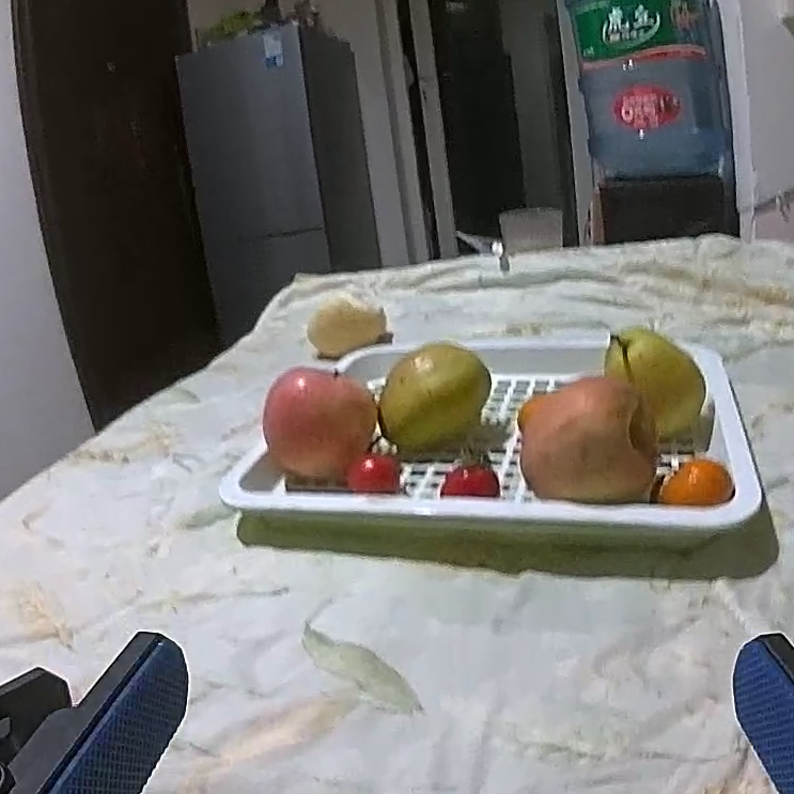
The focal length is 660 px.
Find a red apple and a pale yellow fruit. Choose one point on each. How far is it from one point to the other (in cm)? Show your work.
Red apple: pixel (321, 417), depth ≈ 39.7 cm
Pale yellow fruit: pixel (641, 355), depth ≈ 39.6 cm
Difference across the image ≈ 20.2 cm
Depth difference = 39.7 - 39.6 = 0.1 cm
Distance = sqrt(difference across the image^2 + depth difference^2) = sqrt(20.2^2 + 0.1^2) = 20.2 cm
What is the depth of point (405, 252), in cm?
270.9
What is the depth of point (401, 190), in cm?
258.7
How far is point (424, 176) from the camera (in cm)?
271.8
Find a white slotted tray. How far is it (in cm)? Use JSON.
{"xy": [523, 364], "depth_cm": 54.5}
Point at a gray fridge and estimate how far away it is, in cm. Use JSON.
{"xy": [274, 123], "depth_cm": 196.8}
